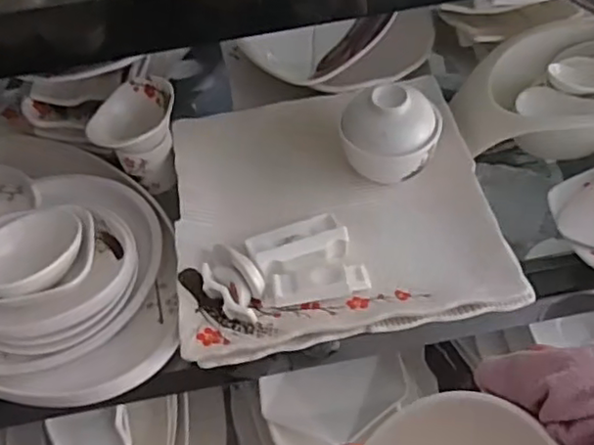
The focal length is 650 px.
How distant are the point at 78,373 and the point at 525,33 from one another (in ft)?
2.116

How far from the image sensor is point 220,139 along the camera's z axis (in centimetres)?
78.1

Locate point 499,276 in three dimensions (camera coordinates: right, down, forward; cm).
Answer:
(19.5, 5.3, 61.7)

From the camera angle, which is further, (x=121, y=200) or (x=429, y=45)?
(x=429, y=45)

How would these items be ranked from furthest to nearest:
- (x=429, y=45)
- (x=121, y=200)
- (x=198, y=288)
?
(x=429, y=45)
(x=121, y=200)
(x=198, y=288)

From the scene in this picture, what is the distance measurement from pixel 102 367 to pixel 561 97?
0.568m

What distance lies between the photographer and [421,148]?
0.680 meters

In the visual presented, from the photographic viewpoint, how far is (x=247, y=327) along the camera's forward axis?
0.618m

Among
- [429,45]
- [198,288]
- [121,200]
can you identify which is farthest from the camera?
[429,45]

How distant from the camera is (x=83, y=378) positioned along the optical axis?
2.162 ft

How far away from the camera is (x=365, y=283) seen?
64.1cm

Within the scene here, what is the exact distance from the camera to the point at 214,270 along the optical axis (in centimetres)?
65.1

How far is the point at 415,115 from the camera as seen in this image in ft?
2.238

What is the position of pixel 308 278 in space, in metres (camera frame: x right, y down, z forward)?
(0.012, 0.055, 0.628)

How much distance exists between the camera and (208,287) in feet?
2.052

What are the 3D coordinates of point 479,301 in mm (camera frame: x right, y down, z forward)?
(173, 76, 607)

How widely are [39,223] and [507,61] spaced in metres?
0.563

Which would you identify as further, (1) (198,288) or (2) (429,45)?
(2) (429,45)

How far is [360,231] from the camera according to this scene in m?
0.694

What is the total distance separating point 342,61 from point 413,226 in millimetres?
200

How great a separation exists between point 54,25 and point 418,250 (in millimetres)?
1186

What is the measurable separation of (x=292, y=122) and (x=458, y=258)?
0.274 meters
